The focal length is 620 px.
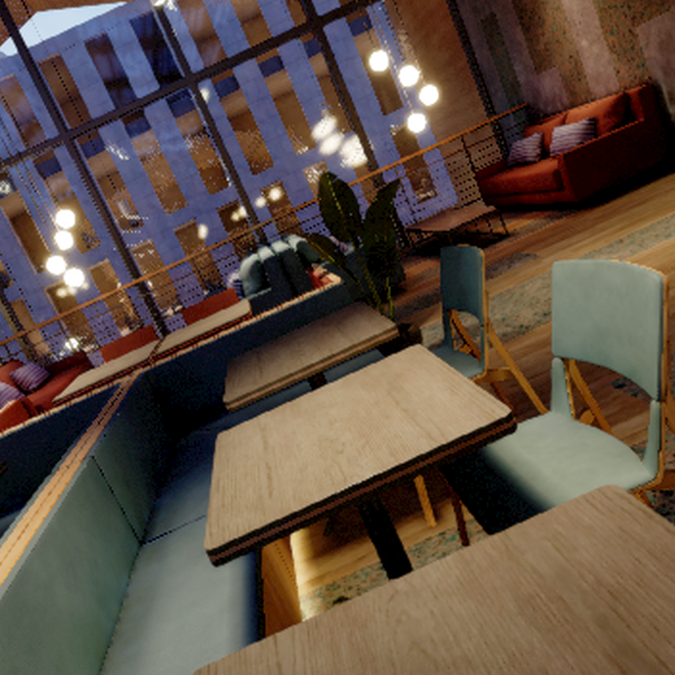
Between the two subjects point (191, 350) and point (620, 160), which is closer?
point (191, 350)

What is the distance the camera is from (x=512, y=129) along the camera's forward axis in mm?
9245

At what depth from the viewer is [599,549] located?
2.53ft

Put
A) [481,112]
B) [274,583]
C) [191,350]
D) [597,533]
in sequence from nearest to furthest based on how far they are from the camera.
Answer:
[597,533], [274,583], [191,350], [481,112]

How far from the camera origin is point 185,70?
8.69m

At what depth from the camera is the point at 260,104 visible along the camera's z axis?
24986 mm

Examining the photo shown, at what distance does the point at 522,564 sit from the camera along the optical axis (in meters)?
0.80

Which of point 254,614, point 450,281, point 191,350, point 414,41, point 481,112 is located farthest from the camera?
point 414,41

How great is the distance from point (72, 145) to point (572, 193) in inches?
266

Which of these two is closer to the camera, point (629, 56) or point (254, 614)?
point (254, 614)

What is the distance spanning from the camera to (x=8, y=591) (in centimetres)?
126

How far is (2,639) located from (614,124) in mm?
6783

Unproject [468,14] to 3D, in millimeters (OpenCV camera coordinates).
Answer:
(1838, -4632, 8932)

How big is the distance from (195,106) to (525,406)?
2507 cm

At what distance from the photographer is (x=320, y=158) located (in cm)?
2573

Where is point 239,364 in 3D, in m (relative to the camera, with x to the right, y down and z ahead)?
(-0.41, 0.11, 2.50)

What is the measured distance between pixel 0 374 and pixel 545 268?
6042 mm

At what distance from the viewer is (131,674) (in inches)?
56.3

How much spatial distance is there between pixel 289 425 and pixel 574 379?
2.62 feet

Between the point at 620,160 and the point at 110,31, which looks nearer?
the point at 620,160

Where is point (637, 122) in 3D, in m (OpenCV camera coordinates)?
(2.89, -2.09, 6.20)

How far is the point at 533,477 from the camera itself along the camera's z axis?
4.99ft

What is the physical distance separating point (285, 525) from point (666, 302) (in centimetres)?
88
